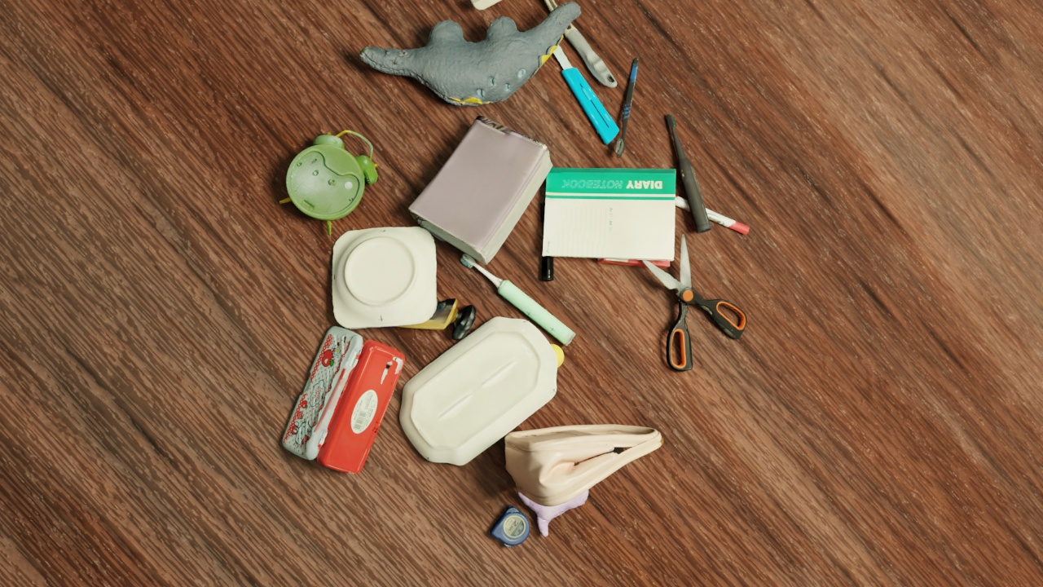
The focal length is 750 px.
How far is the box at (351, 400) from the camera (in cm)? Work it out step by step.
Edges: (369, 339), (318, 463)
Real size across the line of sight ≈ 20.5 cm
Size in the image = √((369 - 318)² + (463 - 339)²) = 134 px
Distance from the camera = focal length × real size / size in the image = 750 × 20.5 / 134 = 114.7 cm
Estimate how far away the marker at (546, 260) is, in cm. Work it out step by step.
Edges: (543, 201), (543, 281)
Real size across the line of sight ≈ 13.0 cm
Size in the image = 281 - 201 = 80 px
Distance from the camera = focal length × real size / size in the image = 750 × 13.0 / 80 = 121.9 cm
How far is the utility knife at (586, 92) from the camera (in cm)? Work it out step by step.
Edges: (554, 50), (614, 139)
Real size across the line of sight ≈ 18.0 cm
Size in the image = √((614 - 554)² + (139 - 50)²) = 107 px
Distance from the camera = focal length × real size / size in the image = 750 × 18.0 / 107 = 126.2 cm
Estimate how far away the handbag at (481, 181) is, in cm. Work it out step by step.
Edges: (518, 133), (444, 241)
Real size across the line of sight ≈ 20.6 cm
Size in the image = √((518 - 444)² + (241 - 133)²) = 131 px
Distance from the camera = focal length × real size / size in the image = 750 × 20.6 / 131 = 117.9 cm
